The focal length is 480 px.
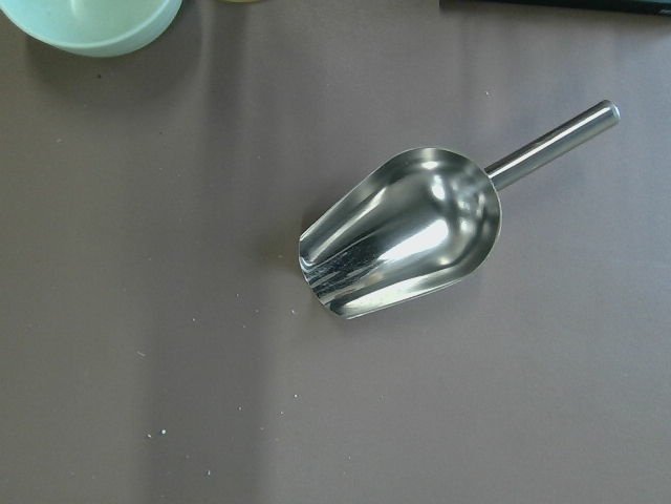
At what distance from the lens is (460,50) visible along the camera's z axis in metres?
0.38

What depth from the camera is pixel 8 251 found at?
0.37m

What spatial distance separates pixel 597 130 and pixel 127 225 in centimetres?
34.7

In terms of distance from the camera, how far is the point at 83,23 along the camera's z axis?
366mm

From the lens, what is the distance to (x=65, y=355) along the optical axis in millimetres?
366

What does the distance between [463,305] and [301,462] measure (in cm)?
17.1

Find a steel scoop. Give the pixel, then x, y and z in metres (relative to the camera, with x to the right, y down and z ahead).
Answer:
(404,243), at (0.048, -0.005, 0.349)

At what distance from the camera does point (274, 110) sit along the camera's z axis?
375 millimetres

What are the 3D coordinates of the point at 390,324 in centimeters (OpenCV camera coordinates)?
(4.1, 5.7, 36.9)

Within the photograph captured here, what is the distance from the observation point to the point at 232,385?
0.37 metres

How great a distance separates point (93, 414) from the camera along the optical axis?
0.36 metres

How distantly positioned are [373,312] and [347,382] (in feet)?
0.19

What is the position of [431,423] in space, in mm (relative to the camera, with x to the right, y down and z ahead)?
(72, 131, 367)

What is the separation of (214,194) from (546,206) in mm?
256

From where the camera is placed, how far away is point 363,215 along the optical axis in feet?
1.14
